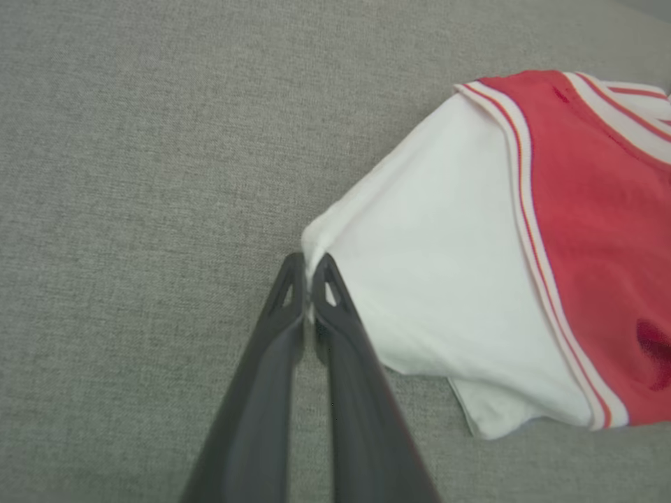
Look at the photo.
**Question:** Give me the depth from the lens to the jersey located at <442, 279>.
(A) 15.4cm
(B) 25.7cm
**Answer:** (A) 15.4cm

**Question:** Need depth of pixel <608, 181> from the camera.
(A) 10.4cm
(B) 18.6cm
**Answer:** (B) 18.6cm

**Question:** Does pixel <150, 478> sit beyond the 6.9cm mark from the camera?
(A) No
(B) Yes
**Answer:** (B) Yes

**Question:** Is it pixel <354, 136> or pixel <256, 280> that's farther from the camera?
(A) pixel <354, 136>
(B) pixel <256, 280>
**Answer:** (A) pixel <354, 136>

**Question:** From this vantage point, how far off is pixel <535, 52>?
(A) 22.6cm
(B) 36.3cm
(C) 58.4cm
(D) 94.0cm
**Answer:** (A) 22.6cm

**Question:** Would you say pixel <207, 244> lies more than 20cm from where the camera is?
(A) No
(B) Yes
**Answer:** (A) No

